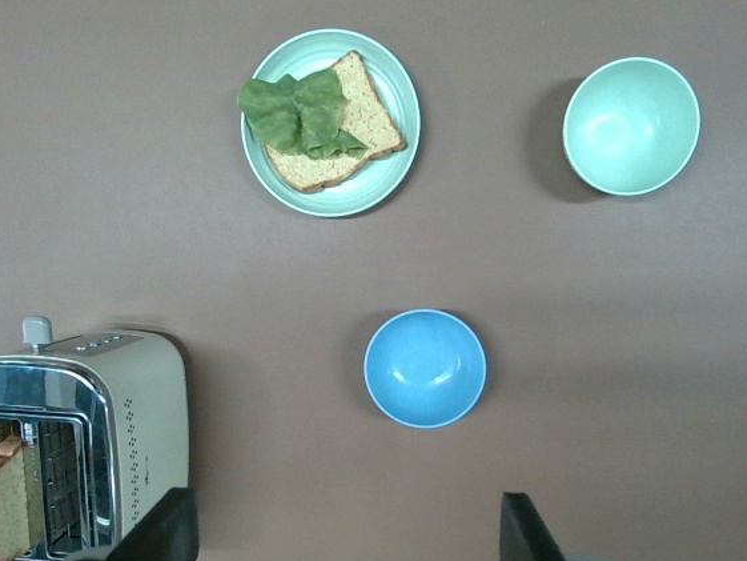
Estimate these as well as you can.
Query: Before the grasp: does the green bowl at column 631, row 129 fit within a 270 mm grip aperture?
Result: yes
Query: Please tell me the depth of the green bowl at column 631, row 129 as seen from the camera. Answer in mm.
Result: 563
Query: Planning a pinch grasp: is the blue bowl at column 424, row 363 narrower than the 70 mm finger gap?
Result: no
Query: I need the actual distance from the sandwich plate at column 312, row 52 to the blue bowl at column 424, row 363, not the on-screen one. Answer in mm.
Result: 375
Query: How far does the camera sit from the sandwich plate at column 312, row 52, in mm?
Result: 571
Query: So how far away from us is the blue bowl at column 424, row 363 in this picture, in mm?
Result: 621
